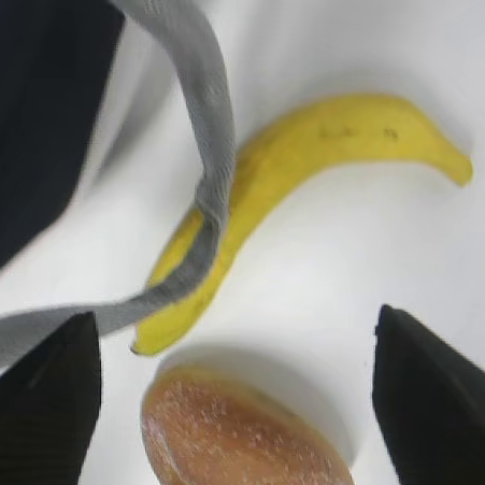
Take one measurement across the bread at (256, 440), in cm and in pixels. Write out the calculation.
Physical span ≈ 9.2 cm
Endpoints: (144, 440), (326, 440)
Span in pixels = 326 − 144 = 182 px
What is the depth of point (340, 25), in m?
0.286
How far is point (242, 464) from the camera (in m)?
0.238
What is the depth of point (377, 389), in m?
0.116
